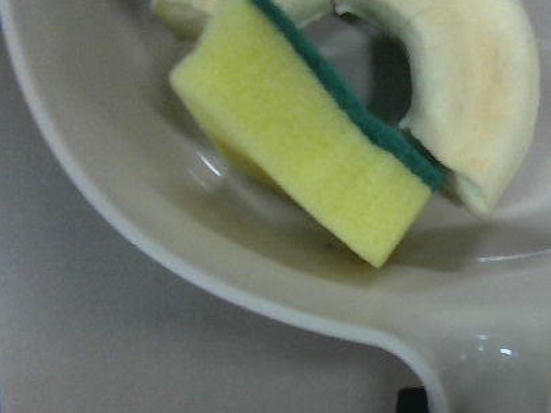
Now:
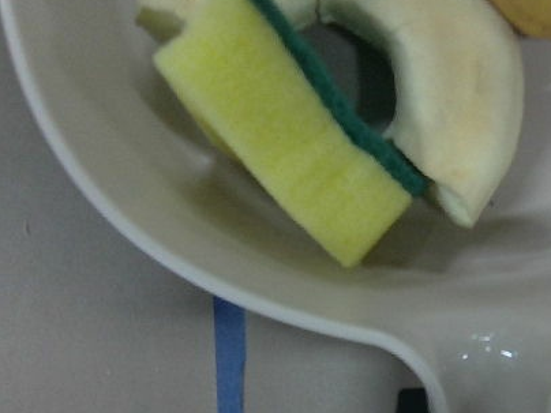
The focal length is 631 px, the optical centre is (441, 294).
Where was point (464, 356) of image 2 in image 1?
moved
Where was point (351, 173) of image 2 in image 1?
moved
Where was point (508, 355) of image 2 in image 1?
moved
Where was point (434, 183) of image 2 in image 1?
moved
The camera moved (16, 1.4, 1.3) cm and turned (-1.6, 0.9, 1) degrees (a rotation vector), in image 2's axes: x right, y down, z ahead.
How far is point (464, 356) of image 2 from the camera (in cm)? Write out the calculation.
Same point in image 1: it moved, so can't triangulate
Depth by eye ≈ 14.7 cm
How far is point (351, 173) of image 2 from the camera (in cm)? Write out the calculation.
Same point in image 1: it moved, so can't triangulate
Depth by eye ≈ 15.3 cm
